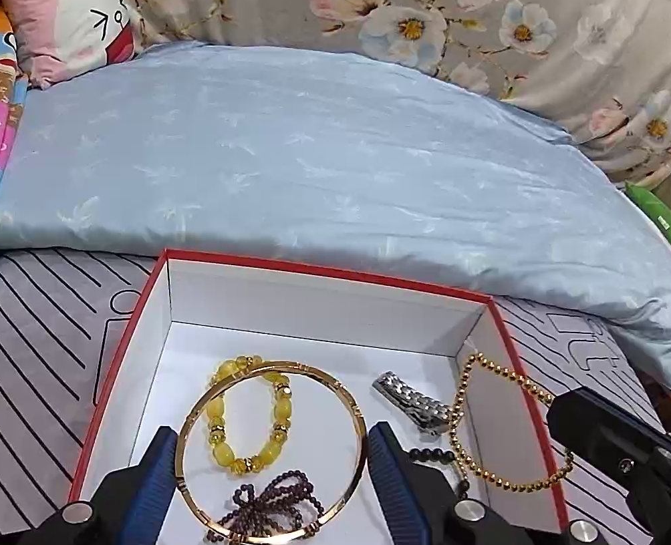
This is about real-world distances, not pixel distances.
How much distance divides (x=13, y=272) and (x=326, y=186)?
31.1 cm

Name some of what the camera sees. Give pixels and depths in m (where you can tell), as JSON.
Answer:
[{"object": "small pink cushion", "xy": [69, 3], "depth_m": 0.535}, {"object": "gold bead chain", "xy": [490, 419]}, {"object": "dark purple bead string", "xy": [271, 505]}, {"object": "silver watch band", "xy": [410, 401]}, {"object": "pale blue pillow", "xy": [303, 157], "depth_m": 0.464}, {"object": "thin gold bangle", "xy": [203, 412]}]

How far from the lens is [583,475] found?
25.0 centimetres

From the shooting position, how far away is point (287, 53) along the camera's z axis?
0.905 metres

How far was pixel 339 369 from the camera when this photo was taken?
0.281 metres

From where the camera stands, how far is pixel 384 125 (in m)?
0.649

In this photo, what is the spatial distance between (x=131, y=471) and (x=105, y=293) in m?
0.238

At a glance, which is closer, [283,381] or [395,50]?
[283,381]

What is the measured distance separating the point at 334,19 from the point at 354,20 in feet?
0.162

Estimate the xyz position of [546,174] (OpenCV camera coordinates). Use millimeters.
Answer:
(430, -206, 742)

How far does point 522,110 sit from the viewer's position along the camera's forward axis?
3.421 ft

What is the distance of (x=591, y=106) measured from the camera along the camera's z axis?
970 millimetres

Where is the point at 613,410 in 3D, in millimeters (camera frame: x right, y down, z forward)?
(99, 42, 113)

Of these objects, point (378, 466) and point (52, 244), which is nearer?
point (378, 466)

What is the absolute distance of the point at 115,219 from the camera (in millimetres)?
302

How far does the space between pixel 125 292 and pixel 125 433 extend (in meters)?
0.135

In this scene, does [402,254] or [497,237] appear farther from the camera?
[497,237]

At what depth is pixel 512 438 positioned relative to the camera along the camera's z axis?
22.1 cm
